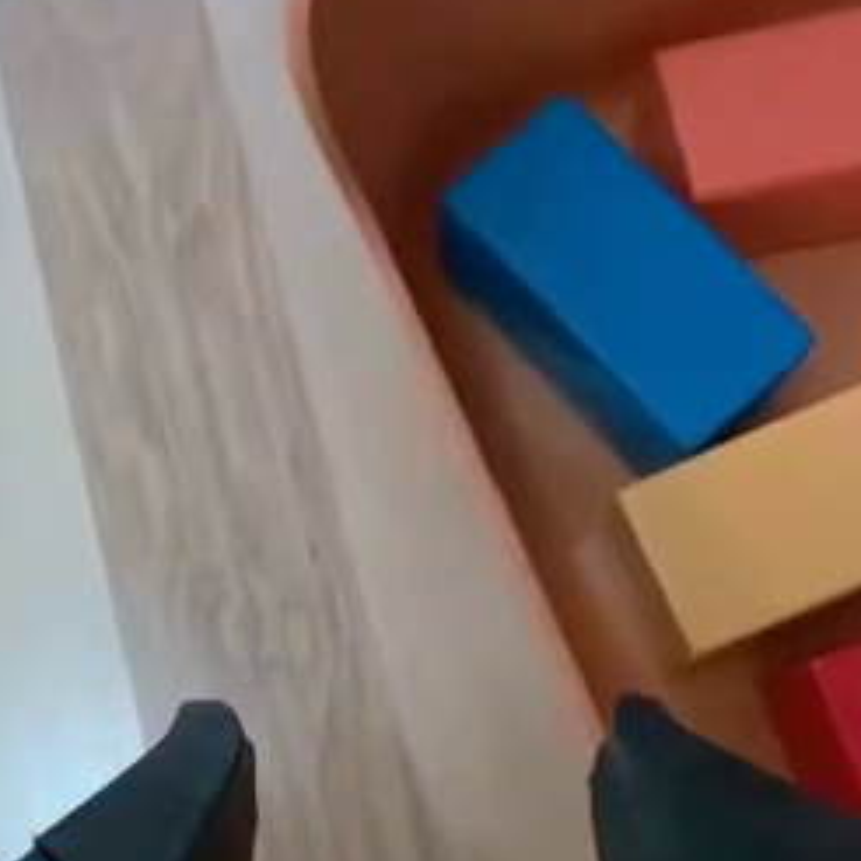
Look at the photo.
[request] Measure the width of the blue block at column 589, row 260 from the image. Report lengths in inches.
[reply] 1.4 inches
[request] Before I go further, how long is the blue block at column 589, row 260 in inches?
[reply] 2.4 inches
[request] Estimate how far from the lens the yellow-orange block at column 852, row 488 is. Report lengths in inches.
[reply] 6.9 inches
[request] Please estimate how far the yellow-orange block at column 852, row 488 lies from the blue block at column 589, row 260. Report lengths in inches.
[reply] 2.2 inches
